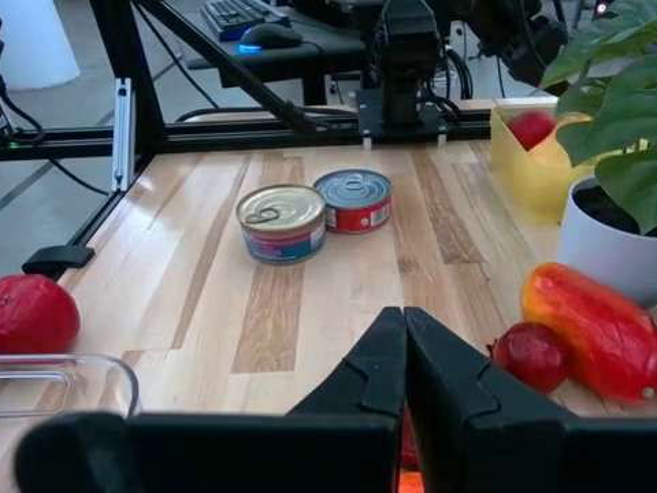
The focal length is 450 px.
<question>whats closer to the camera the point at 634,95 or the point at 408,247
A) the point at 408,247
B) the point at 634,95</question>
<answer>B) the point at 634,95</answer>
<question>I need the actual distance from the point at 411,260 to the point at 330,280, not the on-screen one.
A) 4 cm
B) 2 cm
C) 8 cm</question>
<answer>C) 8 cm</answer>
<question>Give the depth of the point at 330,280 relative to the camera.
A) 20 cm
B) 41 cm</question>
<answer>B) 41 cm</answer>
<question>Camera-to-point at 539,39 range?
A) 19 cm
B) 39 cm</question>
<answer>B) 39 cm</answer>
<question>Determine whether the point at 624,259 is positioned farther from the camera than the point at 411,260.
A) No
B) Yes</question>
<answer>A) No</answer>
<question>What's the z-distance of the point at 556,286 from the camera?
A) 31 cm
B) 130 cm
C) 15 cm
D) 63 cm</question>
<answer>A) 31 cm</answer>
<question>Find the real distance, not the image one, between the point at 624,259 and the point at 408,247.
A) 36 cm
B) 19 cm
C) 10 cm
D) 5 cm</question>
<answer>B) 19 cm</answer>
